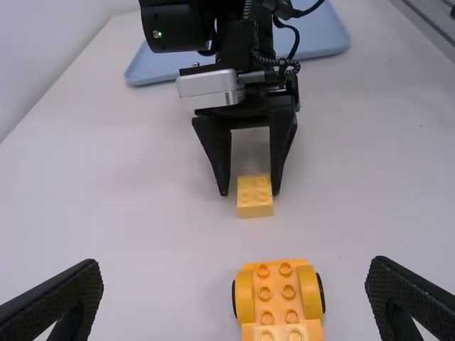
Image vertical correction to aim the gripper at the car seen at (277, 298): down
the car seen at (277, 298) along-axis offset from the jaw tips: 0.06 metres
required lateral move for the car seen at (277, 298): right
